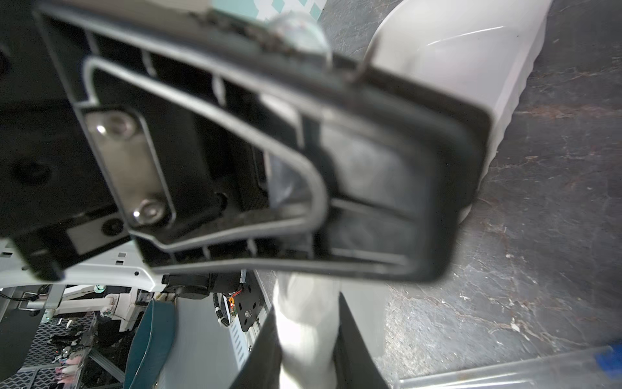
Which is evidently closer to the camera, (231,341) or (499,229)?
(499,229)

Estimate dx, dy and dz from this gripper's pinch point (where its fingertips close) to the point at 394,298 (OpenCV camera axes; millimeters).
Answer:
(94, 59, 138)

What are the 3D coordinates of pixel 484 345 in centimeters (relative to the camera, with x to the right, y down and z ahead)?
(14.3, 11.6, 17.3)

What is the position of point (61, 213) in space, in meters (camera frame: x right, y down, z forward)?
(-0.068, 0.007, 0.061)

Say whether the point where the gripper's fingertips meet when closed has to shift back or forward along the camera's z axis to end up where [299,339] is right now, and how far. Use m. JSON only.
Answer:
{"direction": "back", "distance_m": 0.029}

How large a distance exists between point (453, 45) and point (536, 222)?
0.204 metres

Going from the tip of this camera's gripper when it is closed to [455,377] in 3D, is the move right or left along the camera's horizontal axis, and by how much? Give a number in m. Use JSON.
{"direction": "right", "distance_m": 0.123}

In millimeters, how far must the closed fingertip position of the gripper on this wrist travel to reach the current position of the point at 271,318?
24

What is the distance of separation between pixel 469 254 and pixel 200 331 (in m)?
0.603

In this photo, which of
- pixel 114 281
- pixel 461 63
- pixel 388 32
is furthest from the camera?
pixel 114 281

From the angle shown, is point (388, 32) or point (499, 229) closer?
point (499, 229)

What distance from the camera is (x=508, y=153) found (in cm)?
19.7

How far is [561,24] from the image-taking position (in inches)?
7.67

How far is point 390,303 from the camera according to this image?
23.4 centimetres

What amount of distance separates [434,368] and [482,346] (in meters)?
0.045

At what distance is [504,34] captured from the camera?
22.2 cm

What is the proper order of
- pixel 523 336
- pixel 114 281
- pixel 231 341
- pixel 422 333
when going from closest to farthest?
pixel 523 336 → pixel 422 333 → pixel 114 281 → pixel 231 341

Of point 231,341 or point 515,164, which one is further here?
point 231,341

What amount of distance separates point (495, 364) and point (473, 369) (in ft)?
0.054

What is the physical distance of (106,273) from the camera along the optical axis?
294 mm

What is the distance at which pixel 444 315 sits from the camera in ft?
0.647

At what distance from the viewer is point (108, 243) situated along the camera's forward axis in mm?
75

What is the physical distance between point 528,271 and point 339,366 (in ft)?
0.623

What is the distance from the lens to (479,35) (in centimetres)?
23.9

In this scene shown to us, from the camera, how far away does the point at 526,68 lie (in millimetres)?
183

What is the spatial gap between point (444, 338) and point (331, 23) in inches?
22.86

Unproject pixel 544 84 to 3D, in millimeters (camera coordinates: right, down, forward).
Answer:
(211, -86, 192)
